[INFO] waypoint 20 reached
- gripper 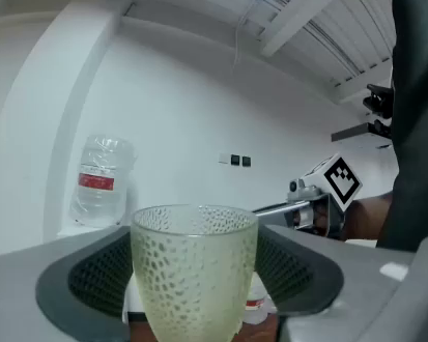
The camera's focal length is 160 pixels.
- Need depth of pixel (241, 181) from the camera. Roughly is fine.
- 5 ft
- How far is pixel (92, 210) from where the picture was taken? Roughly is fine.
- 2 ft
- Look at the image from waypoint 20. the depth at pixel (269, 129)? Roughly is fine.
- 6 ft
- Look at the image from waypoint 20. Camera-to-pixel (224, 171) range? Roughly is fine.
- 5 ft
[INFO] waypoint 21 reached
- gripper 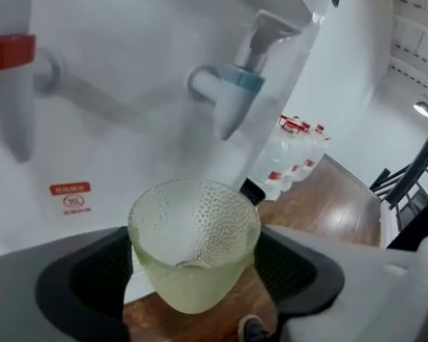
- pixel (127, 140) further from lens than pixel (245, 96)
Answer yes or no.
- Yes
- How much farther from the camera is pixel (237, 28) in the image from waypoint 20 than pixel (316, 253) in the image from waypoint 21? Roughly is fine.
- 5 ft
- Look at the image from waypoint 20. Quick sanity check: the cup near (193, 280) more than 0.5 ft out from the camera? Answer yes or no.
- No
